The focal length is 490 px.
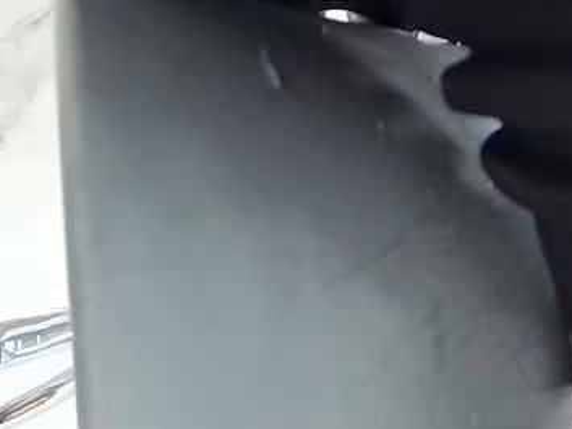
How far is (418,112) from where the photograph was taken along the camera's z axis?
7.7 centimetres

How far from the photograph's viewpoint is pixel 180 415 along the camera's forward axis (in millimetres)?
67

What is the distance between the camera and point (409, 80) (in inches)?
3.09

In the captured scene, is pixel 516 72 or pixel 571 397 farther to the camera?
pixel 571 397

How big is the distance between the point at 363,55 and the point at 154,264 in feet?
0.147

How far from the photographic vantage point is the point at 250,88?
7.3cm

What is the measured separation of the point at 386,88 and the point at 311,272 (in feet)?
0.106

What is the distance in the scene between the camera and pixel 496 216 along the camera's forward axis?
0.078m

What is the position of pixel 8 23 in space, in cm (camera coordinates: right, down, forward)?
(-26.9, -19.1, 53.9)

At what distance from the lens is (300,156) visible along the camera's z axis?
0.072 metres

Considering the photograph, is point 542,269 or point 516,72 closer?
point 516,72

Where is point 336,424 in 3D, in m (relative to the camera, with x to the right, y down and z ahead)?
(0.007, 0.030, 0.070)

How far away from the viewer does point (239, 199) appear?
0.071 m

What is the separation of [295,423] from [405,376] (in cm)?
1.7

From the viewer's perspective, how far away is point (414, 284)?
7.4 cm

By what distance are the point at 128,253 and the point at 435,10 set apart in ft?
0.168

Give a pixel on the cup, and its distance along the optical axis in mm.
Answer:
[281, 326], 70 mm
